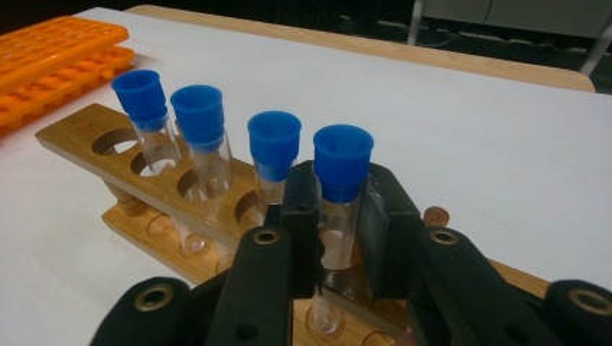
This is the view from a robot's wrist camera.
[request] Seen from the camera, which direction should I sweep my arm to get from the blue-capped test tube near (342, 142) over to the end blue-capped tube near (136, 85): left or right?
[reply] Left.
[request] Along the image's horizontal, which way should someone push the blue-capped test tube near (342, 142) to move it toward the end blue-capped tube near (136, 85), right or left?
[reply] Left.
